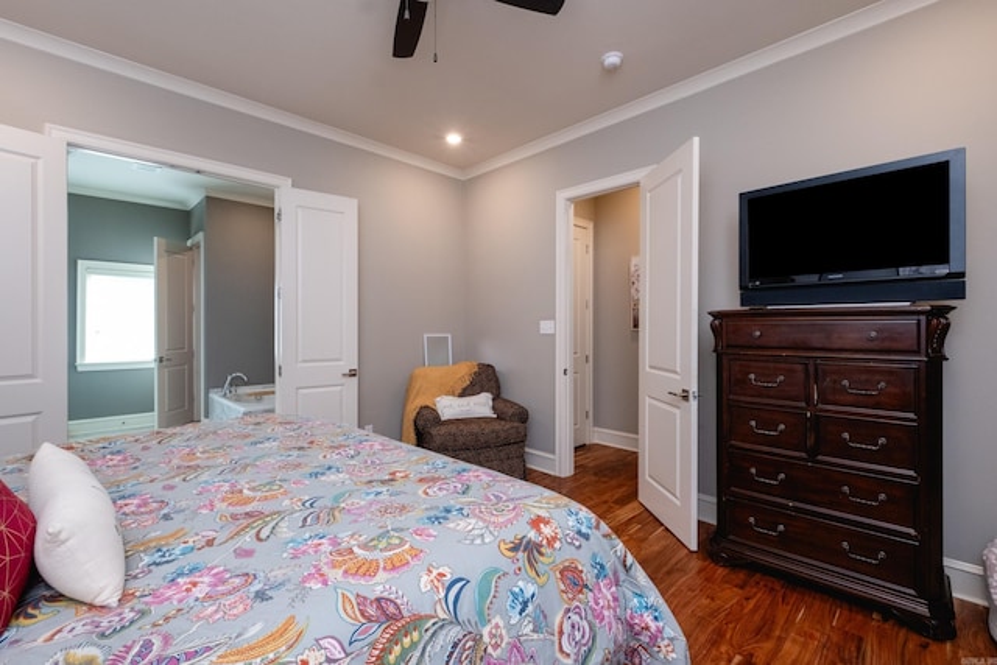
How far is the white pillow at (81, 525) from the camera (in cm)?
80.0
